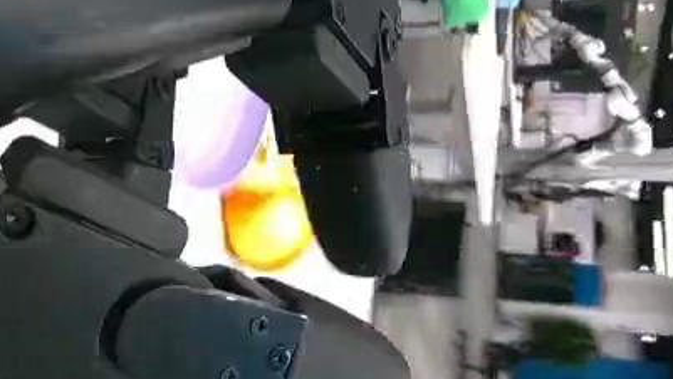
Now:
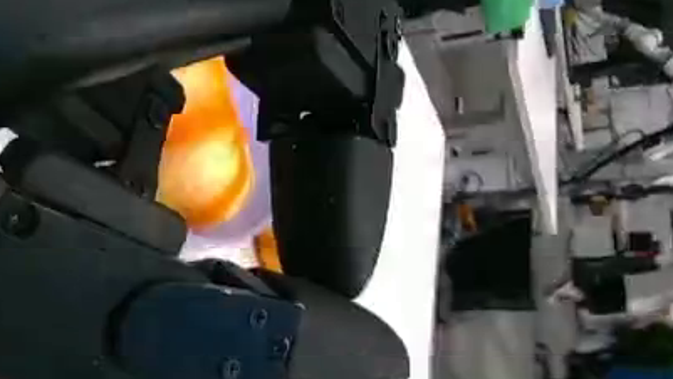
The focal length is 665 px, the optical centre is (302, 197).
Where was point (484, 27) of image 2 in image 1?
[441, 19]
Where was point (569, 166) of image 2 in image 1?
[505, 163]
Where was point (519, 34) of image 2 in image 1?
[473, 30]
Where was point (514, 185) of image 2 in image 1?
[452, 176]
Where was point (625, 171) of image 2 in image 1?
[556, 173]
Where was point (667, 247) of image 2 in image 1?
[586, 249]
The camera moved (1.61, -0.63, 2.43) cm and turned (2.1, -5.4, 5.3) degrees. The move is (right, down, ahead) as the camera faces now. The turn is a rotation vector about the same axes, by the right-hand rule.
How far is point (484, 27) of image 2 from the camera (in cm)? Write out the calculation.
Match in image 1: (441, 19)
Lens distortion: small
Without the rotation = (441, 19) rotated by (-2.1, 5.4, -5.3) degrees = (490, 26)
Disparity in x = 490 - 484 = 6 px, too small to triangulate
Depth by eye ≈ 104.5 cm
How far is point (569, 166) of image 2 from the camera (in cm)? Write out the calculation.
Match in image 1: (505, 163)
Lens distortion: small
Without the rotation = (505, 163) rotated by (-2.1, 5.4, -5.3) degrees = (572, 164)
Disparity in x = 572 - 569 = 3 px, too small to triangulate
Depth by eye ≈ 255.5 cm
